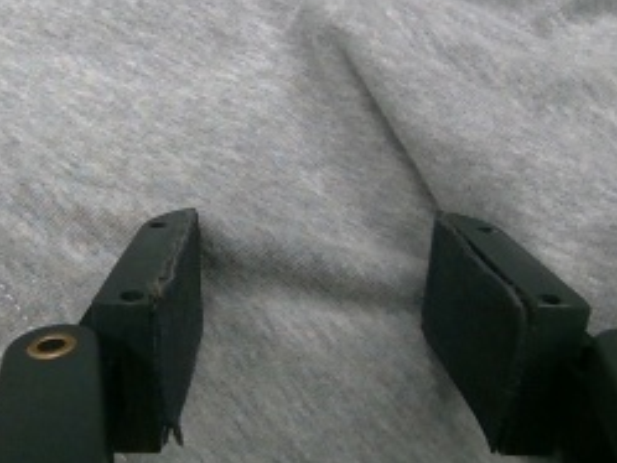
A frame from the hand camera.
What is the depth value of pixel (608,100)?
0.127 metres

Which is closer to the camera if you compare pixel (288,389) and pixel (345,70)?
pixel (288,389)

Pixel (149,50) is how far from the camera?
0.136 metres

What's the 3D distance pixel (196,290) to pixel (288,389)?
0.023 metres

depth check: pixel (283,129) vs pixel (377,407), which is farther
pixel (283,129)

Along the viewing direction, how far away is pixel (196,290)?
0.093 metres

